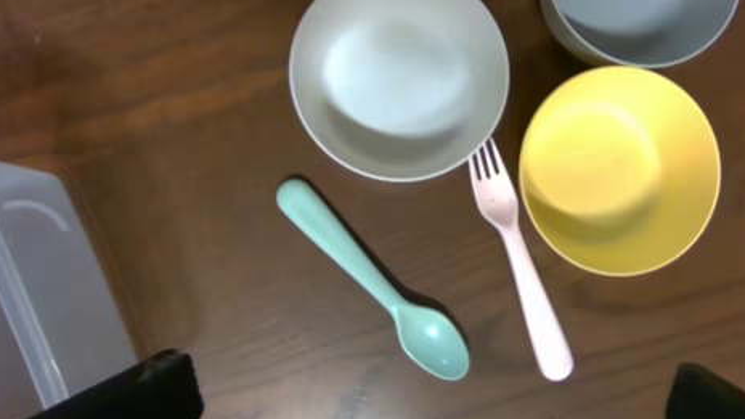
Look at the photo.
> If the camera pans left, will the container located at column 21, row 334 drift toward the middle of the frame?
yes
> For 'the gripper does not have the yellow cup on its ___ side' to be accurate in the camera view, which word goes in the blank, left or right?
left
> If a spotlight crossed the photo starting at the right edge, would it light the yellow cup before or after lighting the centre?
before
